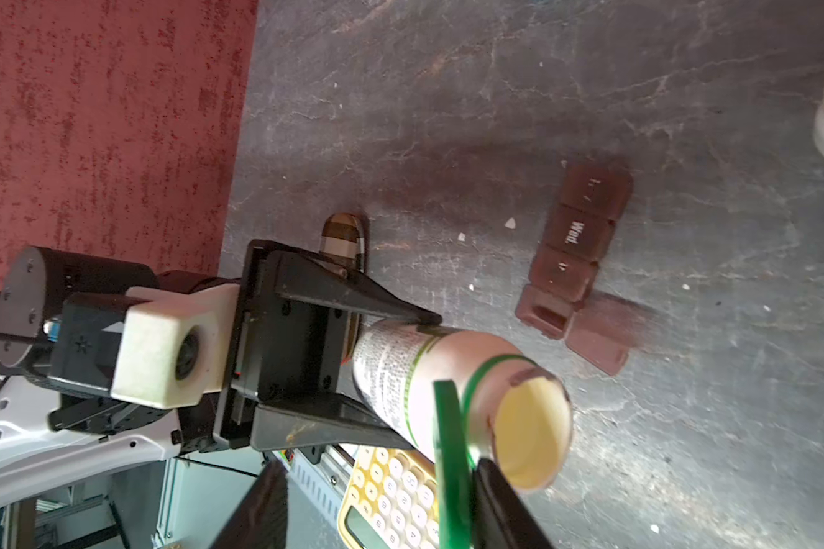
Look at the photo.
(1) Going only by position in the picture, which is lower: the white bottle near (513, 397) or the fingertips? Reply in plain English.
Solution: The fingertips are lower in the picture.
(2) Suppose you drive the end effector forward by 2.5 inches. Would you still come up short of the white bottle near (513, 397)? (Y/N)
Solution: N.
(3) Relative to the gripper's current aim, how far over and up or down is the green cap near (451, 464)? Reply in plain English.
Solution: For a straight-on approach to the green cap near (451, 464), shift the end effector 0.7 inches right and 0.2 inches up.
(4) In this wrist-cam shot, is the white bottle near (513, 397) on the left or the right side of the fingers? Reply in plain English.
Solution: Aligning the TCP with the white bottle near (513, 397) requires a shift to the right.
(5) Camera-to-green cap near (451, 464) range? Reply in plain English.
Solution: The camera is separated from the green cap near (451, 464) by 3.6 inches.
